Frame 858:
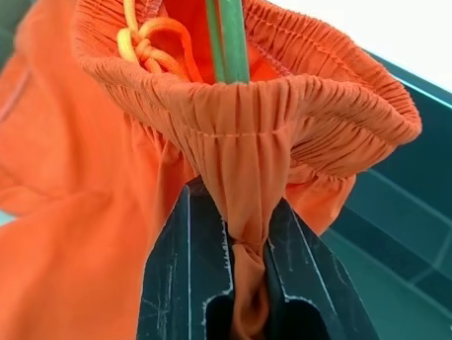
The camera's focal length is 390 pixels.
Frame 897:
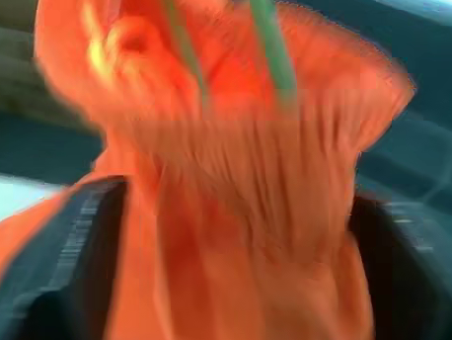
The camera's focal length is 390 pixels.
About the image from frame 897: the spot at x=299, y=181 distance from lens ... 7.4 cm
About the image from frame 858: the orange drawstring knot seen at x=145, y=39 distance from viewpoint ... 11.2 cm
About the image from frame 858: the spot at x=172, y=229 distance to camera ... 6.5 cm
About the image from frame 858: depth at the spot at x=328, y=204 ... 11.1 cm
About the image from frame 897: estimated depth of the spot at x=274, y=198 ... 7.5 cm
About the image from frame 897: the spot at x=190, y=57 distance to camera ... 10.4 cm
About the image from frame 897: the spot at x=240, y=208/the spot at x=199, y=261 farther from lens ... the spot at x=199, y=261
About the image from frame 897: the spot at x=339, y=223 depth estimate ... 8.2 cm
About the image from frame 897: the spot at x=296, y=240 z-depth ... 8.1 cm
